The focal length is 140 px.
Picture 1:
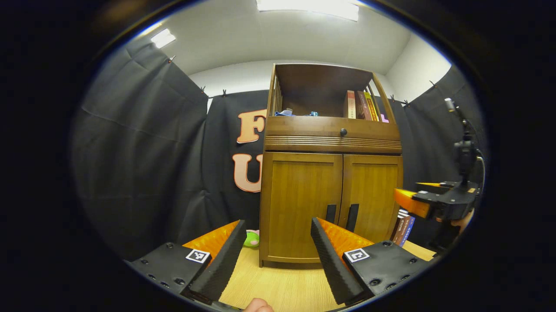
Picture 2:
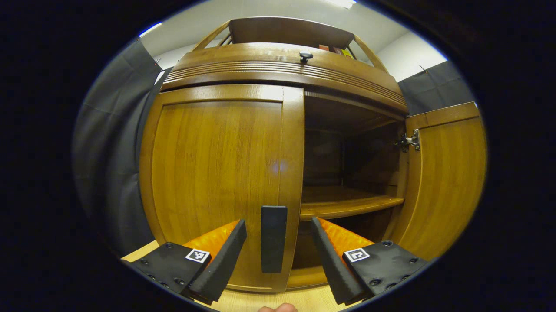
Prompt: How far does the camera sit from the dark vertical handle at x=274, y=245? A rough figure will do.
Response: around 15 cm

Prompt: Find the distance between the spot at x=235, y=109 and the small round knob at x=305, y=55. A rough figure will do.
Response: around 18 cm

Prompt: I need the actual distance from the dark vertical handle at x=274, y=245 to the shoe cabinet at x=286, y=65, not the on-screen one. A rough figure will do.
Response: around 34 cm

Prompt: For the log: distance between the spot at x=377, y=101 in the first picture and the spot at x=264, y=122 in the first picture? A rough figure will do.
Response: around 117 cm

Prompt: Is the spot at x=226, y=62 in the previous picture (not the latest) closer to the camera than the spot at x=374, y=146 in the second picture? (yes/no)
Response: no

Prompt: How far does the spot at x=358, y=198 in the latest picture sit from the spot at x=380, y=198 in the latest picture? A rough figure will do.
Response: around 7 cm

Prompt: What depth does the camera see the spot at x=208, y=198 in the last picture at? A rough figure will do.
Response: around 19 cm

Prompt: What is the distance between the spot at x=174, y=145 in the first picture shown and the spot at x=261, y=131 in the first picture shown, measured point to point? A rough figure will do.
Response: around 70 cm

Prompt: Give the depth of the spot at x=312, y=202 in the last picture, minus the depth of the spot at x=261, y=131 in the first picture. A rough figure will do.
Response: -83 cm

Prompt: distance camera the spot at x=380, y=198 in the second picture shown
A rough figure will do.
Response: around 28 cm

